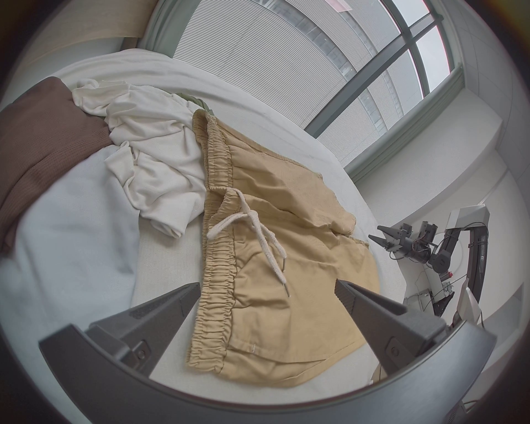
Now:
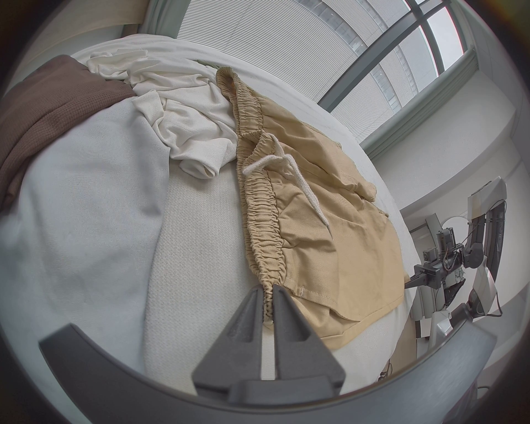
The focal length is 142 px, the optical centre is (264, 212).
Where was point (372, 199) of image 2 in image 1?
[349, 233]
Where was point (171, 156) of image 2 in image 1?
[141, 216]
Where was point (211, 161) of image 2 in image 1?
[177, 223]
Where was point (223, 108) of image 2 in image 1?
[194, 160]
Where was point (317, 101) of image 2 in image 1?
[305, 126]
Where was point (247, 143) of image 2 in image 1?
[216, 196]
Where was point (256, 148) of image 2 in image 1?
[221, 207]
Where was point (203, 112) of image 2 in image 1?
[173, 167]
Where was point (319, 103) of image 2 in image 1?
[306, 128]
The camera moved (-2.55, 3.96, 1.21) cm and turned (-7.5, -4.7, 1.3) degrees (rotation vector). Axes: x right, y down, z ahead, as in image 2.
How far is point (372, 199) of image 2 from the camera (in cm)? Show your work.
In image 1: (349, 233)
Lens distortion: too large to triangulate
Depth by eye ≈ 30.4 cm
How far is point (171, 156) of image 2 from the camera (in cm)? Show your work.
In image 1: (141, 216)
Lens distortion: too large to triangulate
Depth by eye ≈ 10.7 cm
